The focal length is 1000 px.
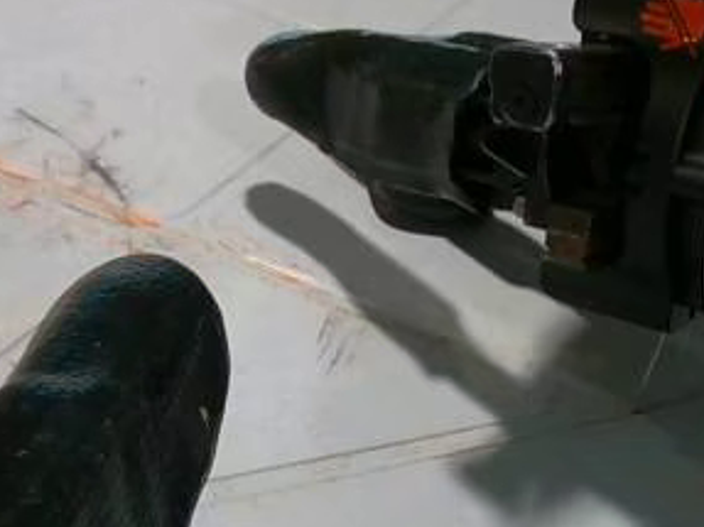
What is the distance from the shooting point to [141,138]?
9.52 inches

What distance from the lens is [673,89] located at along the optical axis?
150 millimetres

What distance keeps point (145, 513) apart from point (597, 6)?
0.115 meters

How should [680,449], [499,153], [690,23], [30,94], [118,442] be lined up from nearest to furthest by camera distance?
1. [118,442]
2. [690,23]
3. [499,153]
4. [680,449]
5. [30,94]

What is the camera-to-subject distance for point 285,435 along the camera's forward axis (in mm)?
182

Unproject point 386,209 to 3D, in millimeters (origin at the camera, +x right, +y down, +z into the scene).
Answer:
(8, -12, 234)

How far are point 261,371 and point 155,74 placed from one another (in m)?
0.106

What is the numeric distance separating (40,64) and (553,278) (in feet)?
0.500

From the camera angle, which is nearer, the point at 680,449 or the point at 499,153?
the point at 499,153

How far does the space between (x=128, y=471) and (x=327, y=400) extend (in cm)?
11.5

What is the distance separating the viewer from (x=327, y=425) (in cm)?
18.6

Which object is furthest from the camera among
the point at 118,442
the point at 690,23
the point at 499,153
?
the point at 499,153

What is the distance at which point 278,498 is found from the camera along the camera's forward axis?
0.560 ft

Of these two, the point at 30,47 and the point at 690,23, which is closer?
the point at 690,23

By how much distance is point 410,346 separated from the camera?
20.5 centimetres

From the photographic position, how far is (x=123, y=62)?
0.874 feet

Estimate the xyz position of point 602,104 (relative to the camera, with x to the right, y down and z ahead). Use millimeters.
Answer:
(39, -25, 153)

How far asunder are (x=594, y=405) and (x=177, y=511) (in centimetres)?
13.1

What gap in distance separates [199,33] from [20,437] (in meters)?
0.231

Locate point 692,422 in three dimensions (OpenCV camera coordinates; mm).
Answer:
(72, 34, 204)

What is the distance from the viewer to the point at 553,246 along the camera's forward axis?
0.543 ft

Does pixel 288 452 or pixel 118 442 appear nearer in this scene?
pixel 118 442

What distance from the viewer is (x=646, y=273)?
160 millimetres
